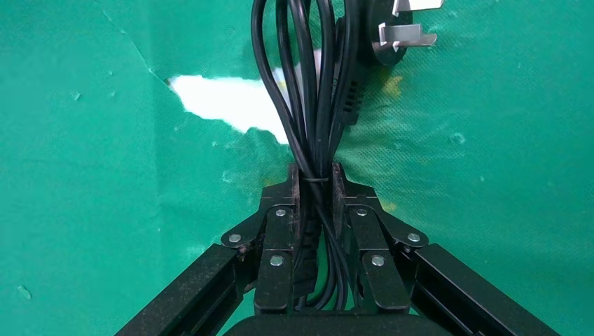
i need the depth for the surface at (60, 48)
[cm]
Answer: Around 21.2 cm.
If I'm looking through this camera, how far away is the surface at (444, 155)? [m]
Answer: Around 0.166 m.
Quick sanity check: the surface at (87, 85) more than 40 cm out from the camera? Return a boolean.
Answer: False
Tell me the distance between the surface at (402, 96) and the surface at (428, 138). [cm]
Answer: Around 2.7 cm.
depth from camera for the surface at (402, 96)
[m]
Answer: Around 0.166 m.
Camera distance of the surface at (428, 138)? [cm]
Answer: Around 16.6 cm.
